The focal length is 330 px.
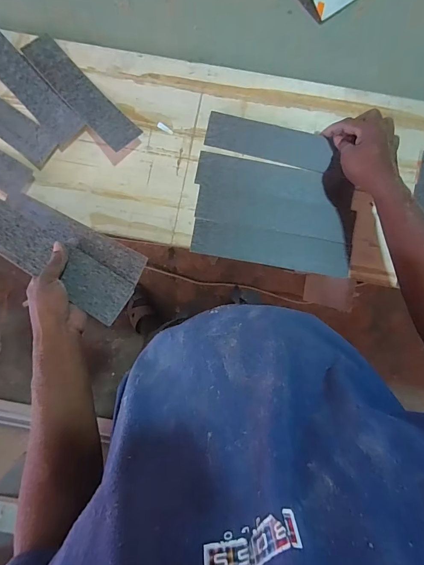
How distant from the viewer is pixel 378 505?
17.7 cm

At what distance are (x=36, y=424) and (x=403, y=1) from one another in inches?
33.91

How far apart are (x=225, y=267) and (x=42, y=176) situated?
0.898m

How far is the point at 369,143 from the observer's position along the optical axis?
1.505ft

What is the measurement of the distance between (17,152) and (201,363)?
49.8 centimetres

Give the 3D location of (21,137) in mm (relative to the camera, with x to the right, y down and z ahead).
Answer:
(-321, -246, 553)

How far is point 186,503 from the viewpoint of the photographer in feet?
0.677

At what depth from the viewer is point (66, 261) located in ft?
1.542

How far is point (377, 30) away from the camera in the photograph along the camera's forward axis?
22.18 inches

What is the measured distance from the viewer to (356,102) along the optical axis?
1.748 ft

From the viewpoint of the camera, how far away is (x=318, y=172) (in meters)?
0.535

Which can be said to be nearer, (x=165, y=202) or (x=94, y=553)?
(x=94, y=553)

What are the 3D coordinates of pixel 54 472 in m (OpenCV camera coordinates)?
(-0.167, 0.200, 0.367)

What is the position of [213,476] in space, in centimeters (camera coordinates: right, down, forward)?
(0.1, 12.4, 22.1)

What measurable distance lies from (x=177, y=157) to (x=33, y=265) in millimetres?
278

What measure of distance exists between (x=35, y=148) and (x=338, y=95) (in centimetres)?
51.5

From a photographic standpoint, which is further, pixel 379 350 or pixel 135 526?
pixel 379 350

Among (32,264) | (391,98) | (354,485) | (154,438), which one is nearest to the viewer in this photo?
(354,485)

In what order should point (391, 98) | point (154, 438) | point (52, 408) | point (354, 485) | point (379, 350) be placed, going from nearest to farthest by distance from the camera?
point (354, 485), point (154, 438), point (52, 408), point (391, 98), point (379, 350)

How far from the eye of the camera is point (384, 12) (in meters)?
0.558

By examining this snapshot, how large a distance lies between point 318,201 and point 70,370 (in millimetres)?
438

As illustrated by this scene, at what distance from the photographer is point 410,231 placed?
0.403 m

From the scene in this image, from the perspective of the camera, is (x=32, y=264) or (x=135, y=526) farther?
(x=32, y=264)
